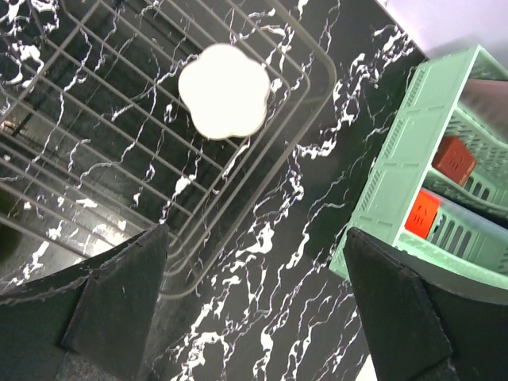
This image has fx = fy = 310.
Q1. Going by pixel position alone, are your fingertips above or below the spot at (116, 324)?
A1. Above.

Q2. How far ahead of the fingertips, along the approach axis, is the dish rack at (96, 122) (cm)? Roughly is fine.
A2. 18 cm.

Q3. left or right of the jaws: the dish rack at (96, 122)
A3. Left.

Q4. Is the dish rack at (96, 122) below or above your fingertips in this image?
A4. Above.

